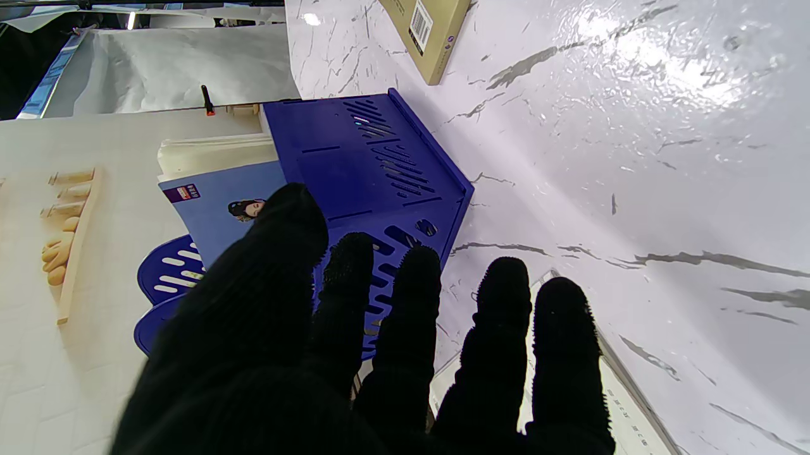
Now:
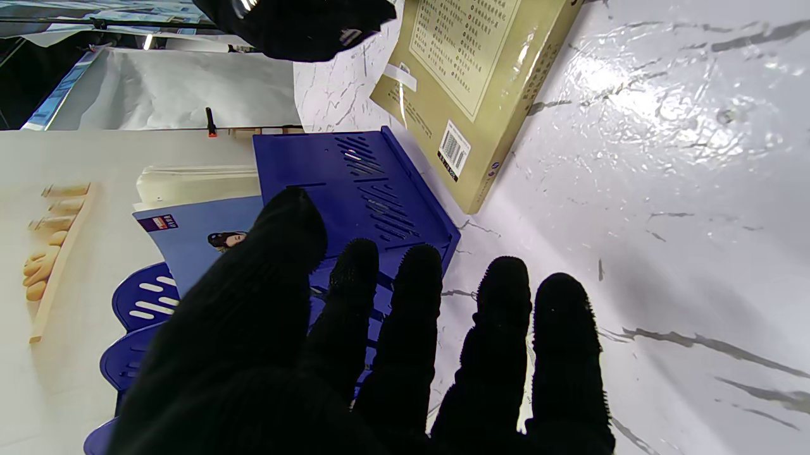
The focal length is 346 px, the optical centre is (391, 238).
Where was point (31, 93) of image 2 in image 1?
[19, 83]
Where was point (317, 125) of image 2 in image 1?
[318, 95]
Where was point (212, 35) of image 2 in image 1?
[199, 8]
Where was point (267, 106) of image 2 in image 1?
[261, 82]
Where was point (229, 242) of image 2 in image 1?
[248, 211]
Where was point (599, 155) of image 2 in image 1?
[612, 93]
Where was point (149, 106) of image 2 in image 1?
[141, 88]
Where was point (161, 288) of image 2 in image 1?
[182, 262]
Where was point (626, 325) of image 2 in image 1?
[638, 252]
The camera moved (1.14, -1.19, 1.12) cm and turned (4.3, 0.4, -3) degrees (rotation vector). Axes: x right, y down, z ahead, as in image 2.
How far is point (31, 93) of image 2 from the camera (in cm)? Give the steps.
Match in image 1: (19, 83)
Lens distortion: too large to triangulate
Depth by eye ~ 400.9 cm
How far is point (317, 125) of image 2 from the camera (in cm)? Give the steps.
Match in image 1: (318, 95)
Lens distortion: small
With the camera's turn undone = (318, 95) rotated by (-4.3, -0.4, 3) degrees = (324, 121)
Disparity in x = 324 - 317 = 7 px, too small to triangulate
Depth by eye ~ 65.9 cm
